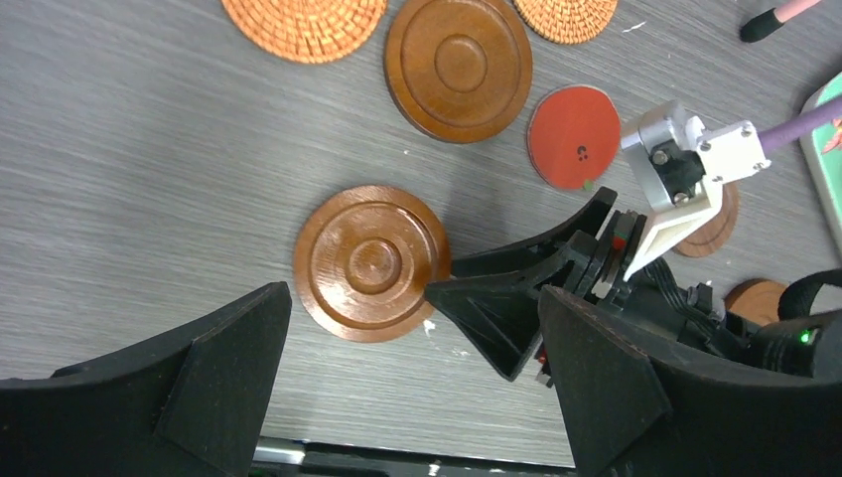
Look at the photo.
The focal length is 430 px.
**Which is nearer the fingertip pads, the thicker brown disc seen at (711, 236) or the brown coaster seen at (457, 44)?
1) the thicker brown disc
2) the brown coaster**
2

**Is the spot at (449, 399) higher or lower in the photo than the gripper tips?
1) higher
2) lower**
2

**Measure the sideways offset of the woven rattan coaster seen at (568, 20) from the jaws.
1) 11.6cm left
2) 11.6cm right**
2

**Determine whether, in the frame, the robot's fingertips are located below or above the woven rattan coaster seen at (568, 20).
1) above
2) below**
2

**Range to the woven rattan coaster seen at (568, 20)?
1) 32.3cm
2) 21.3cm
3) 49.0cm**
1

